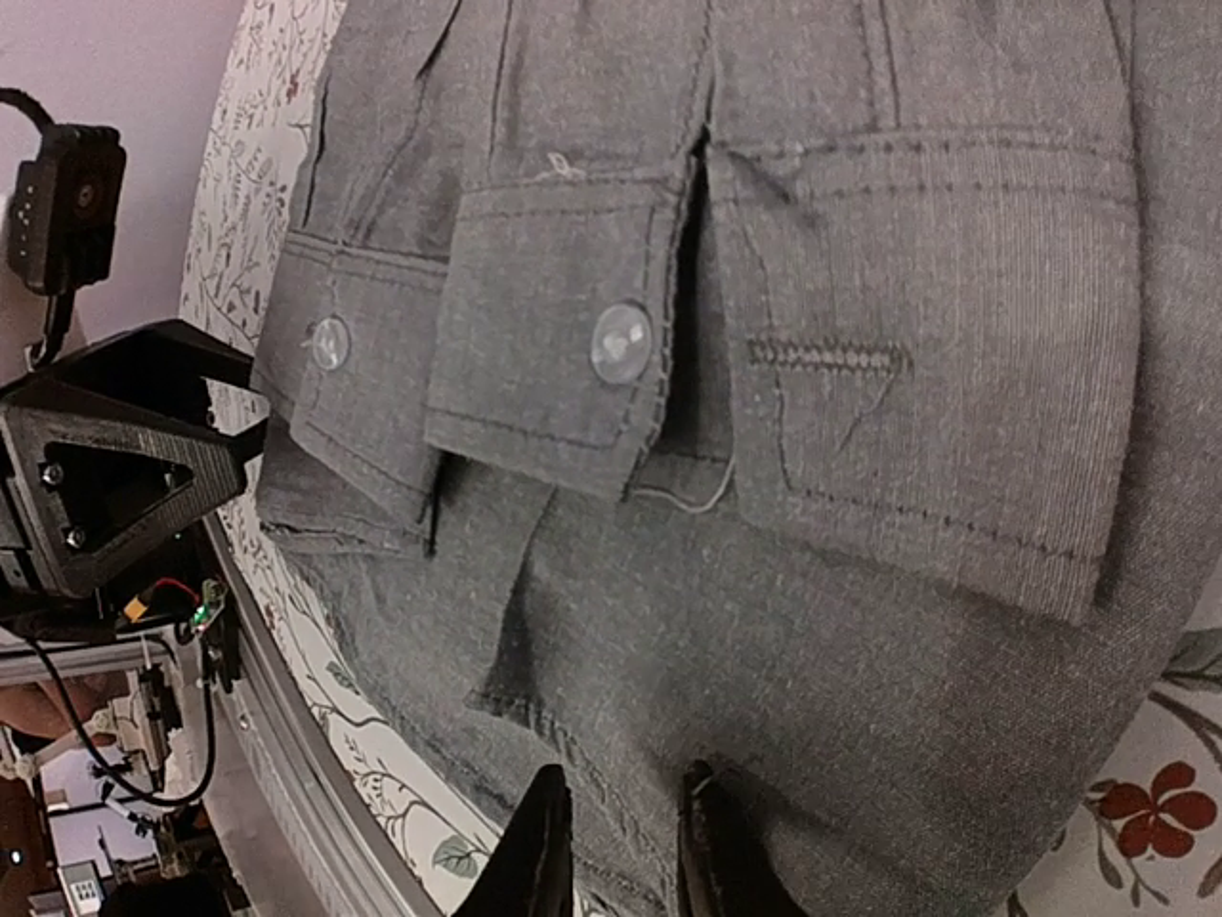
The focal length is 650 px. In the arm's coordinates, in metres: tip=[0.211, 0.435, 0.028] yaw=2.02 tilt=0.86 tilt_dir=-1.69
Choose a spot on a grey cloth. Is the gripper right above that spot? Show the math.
Grey cloth: at (892, 249)
Spot straight below the gripper: (657, 769)
Error right in the picture ≈ 0.040 m
Error up in the picture ≈ 0.076 m
Picture right, in the arm's axes = (cos(yaw), sin(yaw)) = (cos(2.02), sin(2.02)) = (-0.434, 0.901)
Picture up, in the arm's axes = (-sin(yaw), cos(yaw)) = (-0.901, -0.434)
Move = error right × picture right + error up × picture up = 0.040 × (-0.434, 0.901) + 0.076 × (-0.901, -0.434) = (-0.086, 0.003) m
Goal = tip + move = (0.211, 0.435) + (-0.086, 0.003) = (0.125, 0.438) m
Length of the move = √((-0.086)² + 0.003²) = 0.086 m
Lined up (within 0.02 m)? 0.086 ≥ 0.02, so no
